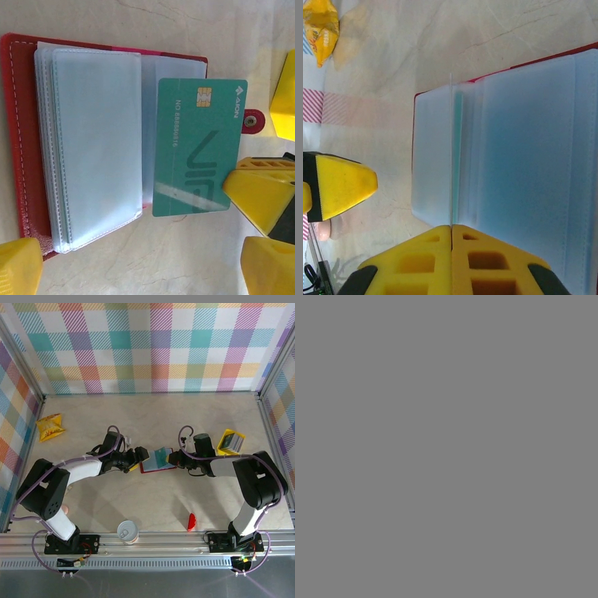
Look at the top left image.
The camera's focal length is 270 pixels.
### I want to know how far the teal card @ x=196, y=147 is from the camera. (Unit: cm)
16.0cm

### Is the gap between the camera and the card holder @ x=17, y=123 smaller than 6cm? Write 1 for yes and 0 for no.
0

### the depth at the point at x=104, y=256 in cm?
16.5cm

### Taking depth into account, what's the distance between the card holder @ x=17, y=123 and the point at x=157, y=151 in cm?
7.8cm

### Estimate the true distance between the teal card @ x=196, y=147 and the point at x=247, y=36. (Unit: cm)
18.5cm

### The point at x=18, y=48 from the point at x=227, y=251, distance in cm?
33.2cm

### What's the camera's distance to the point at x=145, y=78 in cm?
15.5cm

